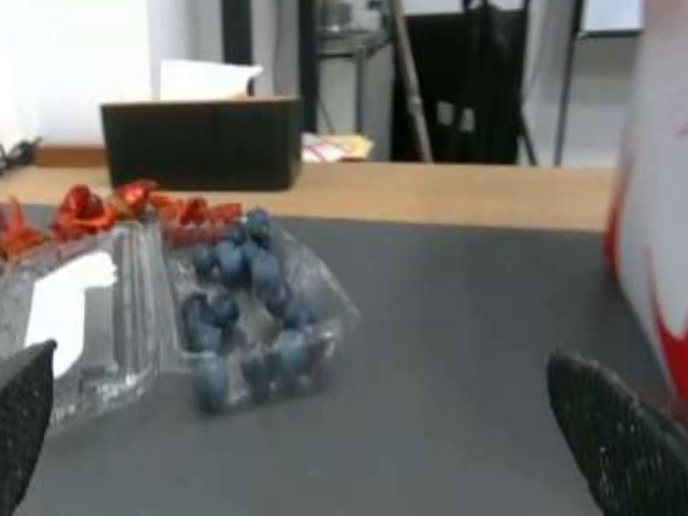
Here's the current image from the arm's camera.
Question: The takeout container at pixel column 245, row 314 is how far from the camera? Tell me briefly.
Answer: The camera is separated from the takeout container at pixel column 245, row 314 by 0.374 m.

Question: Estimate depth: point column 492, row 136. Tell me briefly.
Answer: The distance from the camera to point column 492, row 136 is 1.964 m.

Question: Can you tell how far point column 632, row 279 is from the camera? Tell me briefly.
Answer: Point column 632, row 279 appears at a camera distance of 0.367 m.

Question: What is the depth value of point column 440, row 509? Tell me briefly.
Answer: In this image, the depth of point column 440, row 509 is roughly 0.241 m.

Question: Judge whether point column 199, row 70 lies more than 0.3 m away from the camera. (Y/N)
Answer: Y.

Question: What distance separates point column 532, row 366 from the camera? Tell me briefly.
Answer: In this image, the depth of point column 532, row 366 is roughly 0.342 m.

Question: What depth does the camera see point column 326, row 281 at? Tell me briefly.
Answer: Relative to the camera, point column 326, row 281 sits at a depth of 0.337 m.

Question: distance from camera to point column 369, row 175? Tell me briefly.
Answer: Point column 369, row 175 lies at roughly 0.719 m from the camera.

